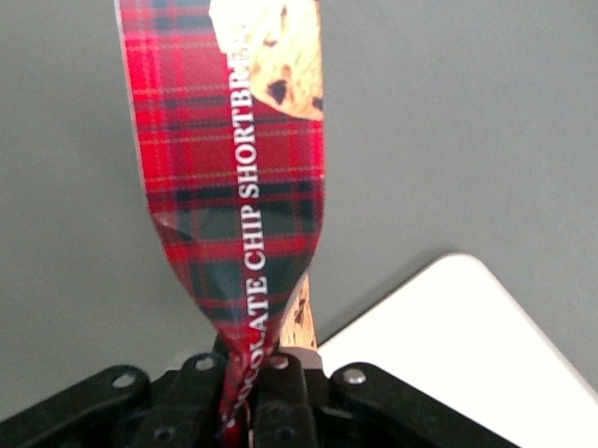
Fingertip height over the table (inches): 11
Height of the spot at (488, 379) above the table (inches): 0
